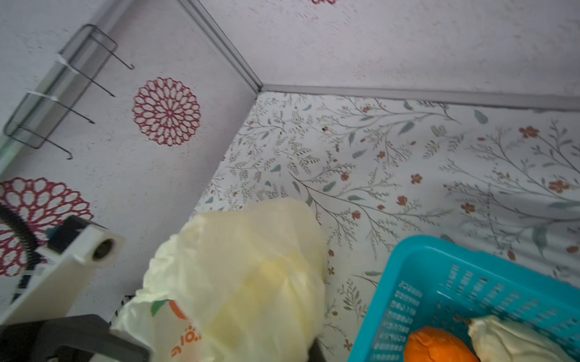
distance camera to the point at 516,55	300 mm.
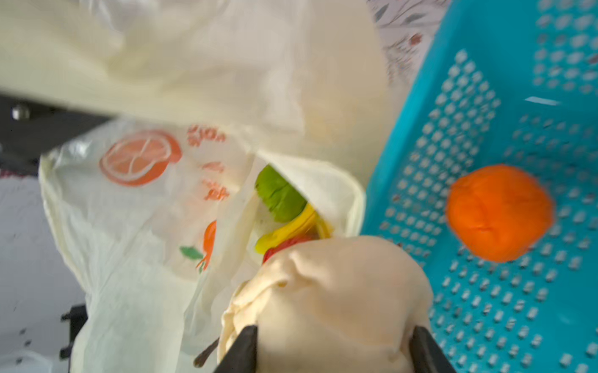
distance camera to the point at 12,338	379 mm.
